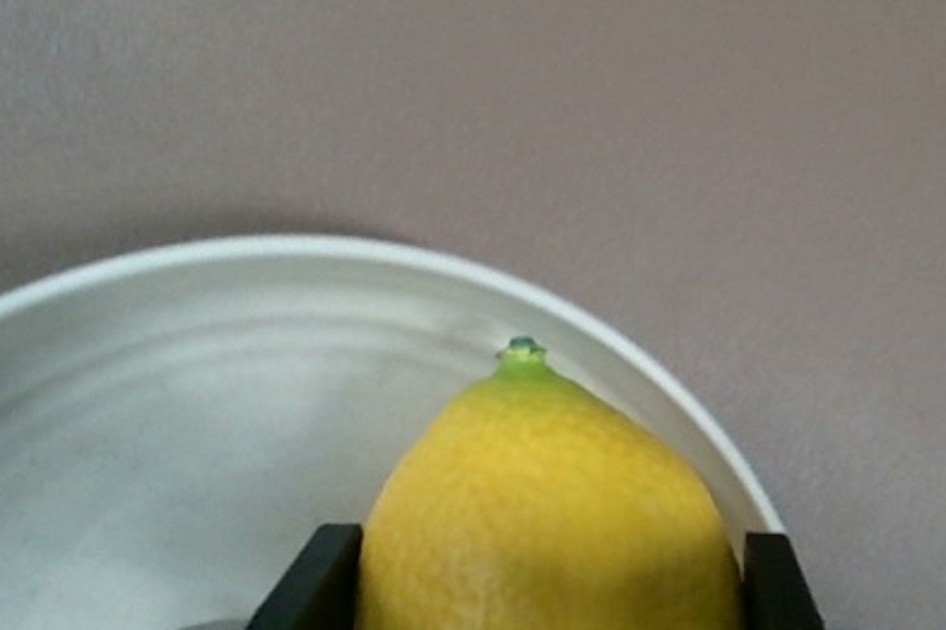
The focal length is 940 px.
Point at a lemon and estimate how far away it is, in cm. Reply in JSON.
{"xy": [547, 626], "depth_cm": 12.4}
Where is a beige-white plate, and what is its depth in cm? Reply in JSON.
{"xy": [83, 470], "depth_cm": 15.7}
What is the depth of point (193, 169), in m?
0.172
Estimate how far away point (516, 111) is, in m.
0.191
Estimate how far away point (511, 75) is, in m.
0.191
